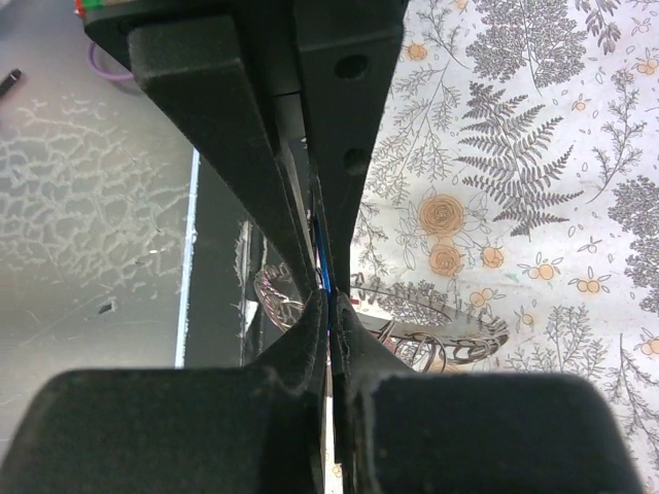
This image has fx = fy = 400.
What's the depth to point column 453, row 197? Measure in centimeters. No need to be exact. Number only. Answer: 36
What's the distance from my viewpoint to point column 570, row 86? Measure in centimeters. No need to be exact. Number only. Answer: 36
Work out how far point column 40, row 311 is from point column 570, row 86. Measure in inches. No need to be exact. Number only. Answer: 22
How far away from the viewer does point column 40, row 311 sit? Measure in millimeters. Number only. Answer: 421
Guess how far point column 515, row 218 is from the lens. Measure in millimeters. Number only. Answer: 348
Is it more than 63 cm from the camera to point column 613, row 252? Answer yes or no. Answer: no
